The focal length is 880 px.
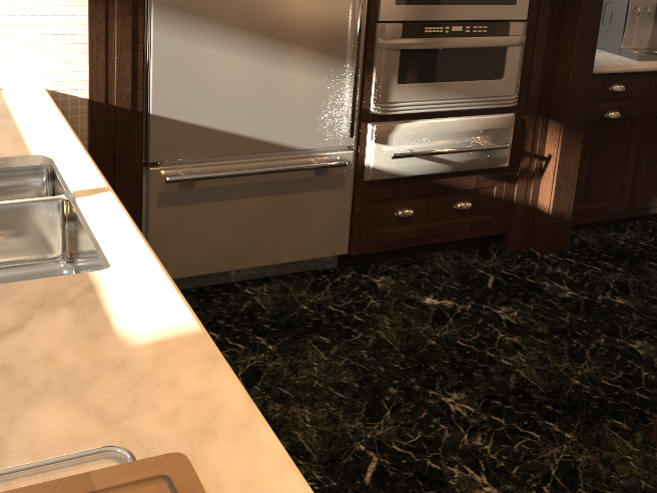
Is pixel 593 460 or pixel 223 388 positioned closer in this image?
pixel 223 388

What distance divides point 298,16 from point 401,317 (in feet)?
4.18

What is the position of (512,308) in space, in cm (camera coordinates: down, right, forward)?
(25, 77, 379)

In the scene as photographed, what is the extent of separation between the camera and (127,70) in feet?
10.4

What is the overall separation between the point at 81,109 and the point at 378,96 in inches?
47.4

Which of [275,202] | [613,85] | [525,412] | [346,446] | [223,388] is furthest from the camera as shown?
[613,85]

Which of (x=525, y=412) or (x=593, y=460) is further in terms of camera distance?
(x=525, y=412)

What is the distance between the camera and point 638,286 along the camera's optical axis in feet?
13.3

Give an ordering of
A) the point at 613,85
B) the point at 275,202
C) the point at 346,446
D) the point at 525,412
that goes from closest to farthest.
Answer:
the point at 346,446, the point at 525,412, the point at 275,202, the point at 613,85

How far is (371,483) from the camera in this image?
8.91 feet

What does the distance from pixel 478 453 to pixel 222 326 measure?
44.1 inches

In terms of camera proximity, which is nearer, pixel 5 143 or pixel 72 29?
pixel 5 143

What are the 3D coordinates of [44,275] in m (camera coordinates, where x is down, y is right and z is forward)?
(0.07, -0.71, 2.26)

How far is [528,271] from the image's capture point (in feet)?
13.6

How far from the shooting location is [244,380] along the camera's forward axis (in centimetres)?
317

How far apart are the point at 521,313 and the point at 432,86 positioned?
40.1 inches

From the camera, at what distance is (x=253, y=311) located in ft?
11.9

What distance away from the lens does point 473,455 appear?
2.87 meters

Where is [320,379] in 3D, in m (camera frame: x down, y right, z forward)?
(0.46, -0.03, 3.20)

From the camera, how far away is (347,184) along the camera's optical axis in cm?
377

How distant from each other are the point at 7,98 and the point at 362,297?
164 centimetres

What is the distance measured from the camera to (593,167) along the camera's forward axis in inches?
172

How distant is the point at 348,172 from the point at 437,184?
0.47 m
